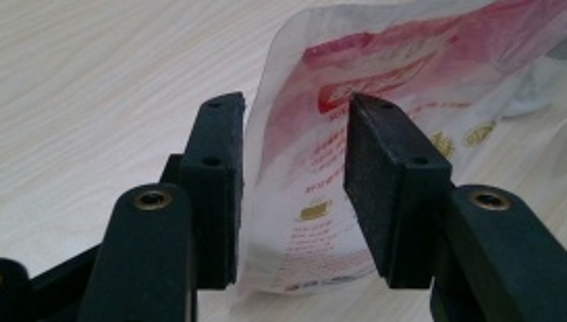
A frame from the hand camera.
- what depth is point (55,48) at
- approx. 32.2 centimetres
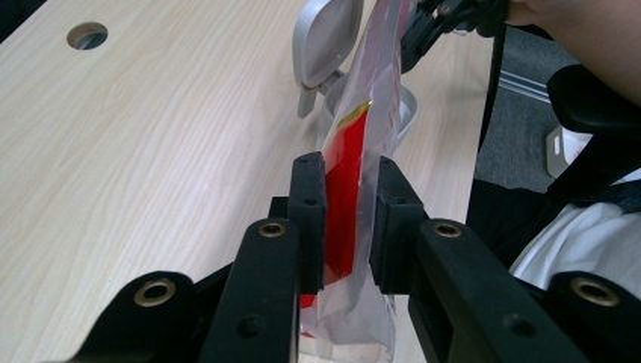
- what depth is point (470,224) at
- approx. 42.9 centimetres
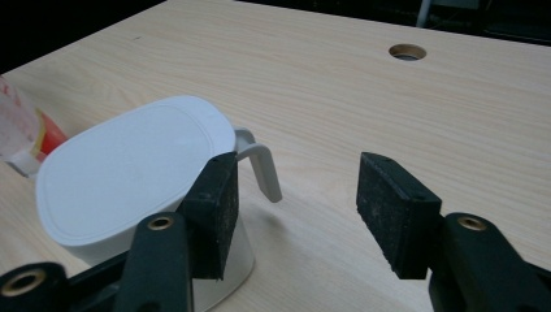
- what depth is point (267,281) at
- approx. 19.7 centimetres
